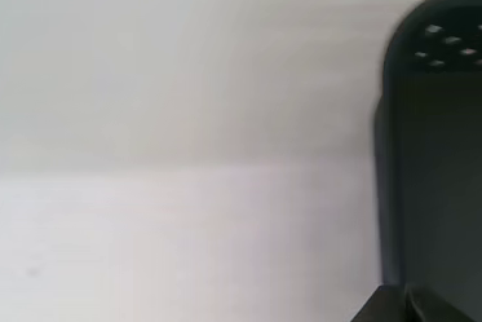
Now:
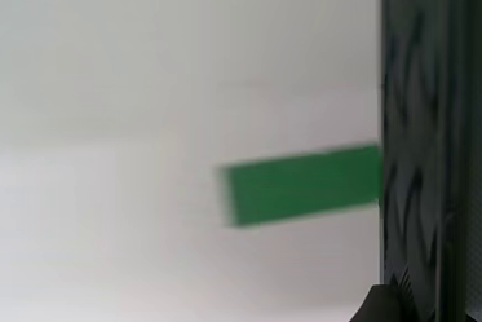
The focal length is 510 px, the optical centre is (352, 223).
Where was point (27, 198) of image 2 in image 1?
out of view
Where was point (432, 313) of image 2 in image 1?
on the gripper
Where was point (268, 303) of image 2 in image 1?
out of view
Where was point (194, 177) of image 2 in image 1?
out of view
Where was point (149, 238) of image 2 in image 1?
out of view
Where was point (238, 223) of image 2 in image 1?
out of view
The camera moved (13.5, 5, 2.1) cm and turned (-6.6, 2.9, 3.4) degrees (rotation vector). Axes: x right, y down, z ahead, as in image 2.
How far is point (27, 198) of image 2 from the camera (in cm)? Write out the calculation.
In image 1: out of view, so can't triangulate
Depth ≈ 20.2 cm
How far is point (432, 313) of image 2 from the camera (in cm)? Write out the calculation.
In image 1: it moves with the camera, so can't triangulate
Depth ≈ 7.7 cm
